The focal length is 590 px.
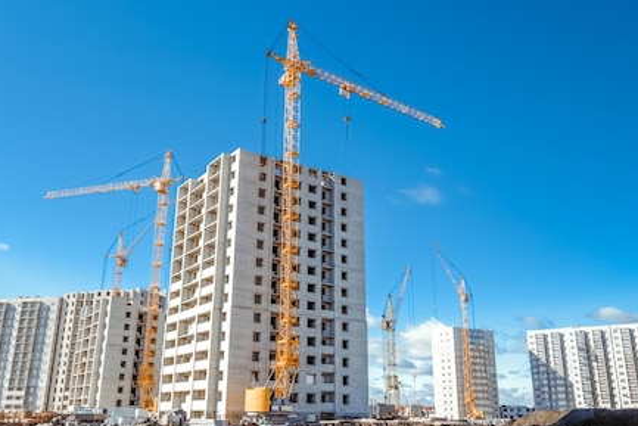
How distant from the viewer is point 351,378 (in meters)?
79.8

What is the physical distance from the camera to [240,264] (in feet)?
255

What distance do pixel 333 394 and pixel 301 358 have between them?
6456 millimetres

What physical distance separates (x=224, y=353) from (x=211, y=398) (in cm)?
579

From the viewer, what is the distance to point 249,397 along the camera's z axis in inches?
2678

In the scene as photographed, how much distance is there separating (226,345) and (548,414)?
38446mm

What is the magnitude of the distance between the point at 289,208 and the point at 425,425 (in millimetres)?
31972

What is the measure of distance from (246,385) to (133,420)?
14237 millimetres

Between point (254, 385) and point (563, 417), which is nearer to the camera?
point (563, 417)

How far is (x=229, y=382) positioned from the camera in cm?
7209

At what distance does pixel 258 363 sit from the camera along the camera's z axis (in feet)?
247

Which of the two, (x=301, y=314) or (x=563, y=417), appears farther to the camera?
(x=301, y=314)

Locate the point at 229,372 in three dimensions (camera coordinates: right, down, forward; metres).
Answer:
(-11.16, 19.84, 72.63)

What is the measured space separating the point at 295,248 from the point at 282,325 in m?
10.4

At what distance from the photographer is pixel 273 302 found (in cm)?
7924

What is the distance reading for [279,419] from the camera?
65.8m

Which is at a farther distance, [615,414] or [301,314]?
[301,314]

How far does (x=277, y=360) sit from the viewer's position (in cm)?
7362

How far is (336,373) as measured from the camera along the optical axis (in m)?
78.8

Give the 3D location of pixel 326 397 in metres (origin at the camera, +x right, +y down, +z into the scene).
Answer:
(0.91, 24.38, 77.43)

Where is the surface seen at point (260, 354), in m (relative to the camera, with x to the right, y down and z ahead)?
(-7.66, 18.43, 75.84)
